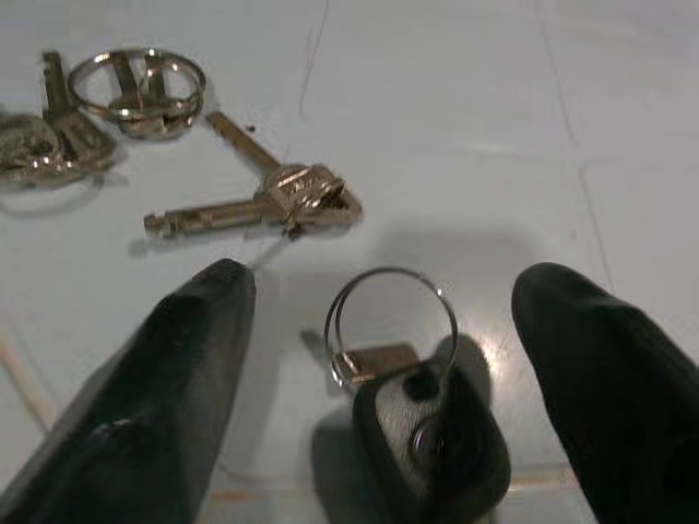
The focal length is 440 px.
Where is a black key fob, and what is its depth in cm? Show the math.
Location: (433, 452)
Opposite edges: (367, 470), (495, 424)
Apparent size = √((495 − 367)² + (470 − 424)²) = 136 px
True size ≈ 2.8 cm
Distance = focal length × true size / apparent size = 440 × 2.8 / 136 = 9.1 cm
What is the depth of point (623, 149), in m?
0.18
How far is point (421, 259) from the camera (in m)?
0.13
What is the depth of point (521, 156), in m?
0.16
